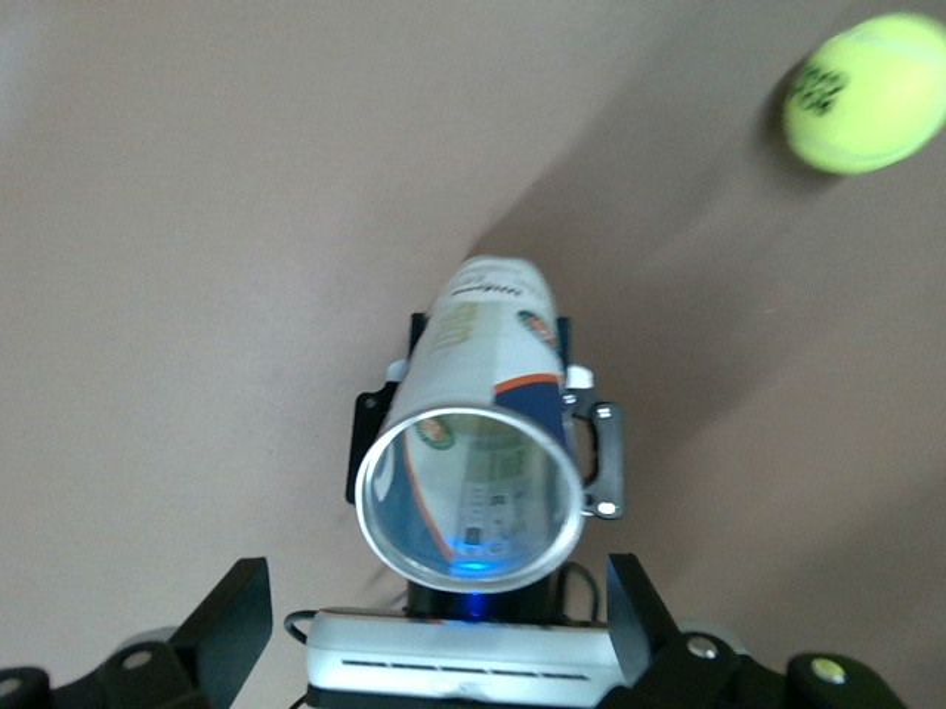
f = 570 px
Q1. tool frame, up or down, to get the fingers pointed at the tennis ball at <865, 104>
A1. up

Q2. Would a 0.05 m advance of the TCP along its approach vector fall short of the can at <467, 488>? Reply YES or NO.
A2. YES

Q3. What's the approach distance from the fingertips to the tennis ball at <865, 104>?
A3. ~0.110 m

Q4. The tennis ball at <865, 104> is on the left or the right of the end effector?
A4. right

